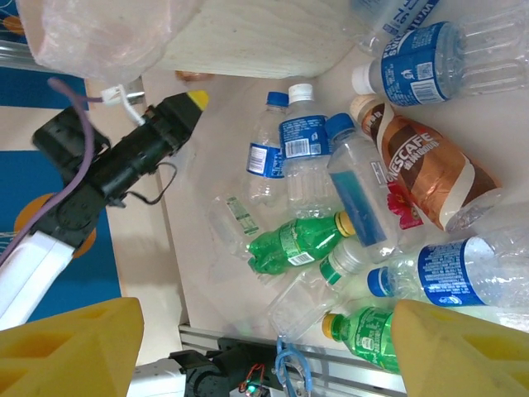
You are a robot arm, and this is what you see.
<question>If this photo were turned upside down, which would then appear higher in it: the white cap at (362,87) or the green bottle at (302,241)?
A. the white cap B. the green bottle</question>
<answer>B</answer>
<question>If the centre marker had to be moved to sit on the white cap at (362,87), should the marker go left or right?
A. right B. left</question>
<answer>A</answer>
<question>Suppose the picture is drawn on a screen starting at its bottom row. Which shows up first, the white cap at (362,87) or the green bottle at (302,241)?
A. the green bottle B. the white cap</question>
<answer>A</answer>
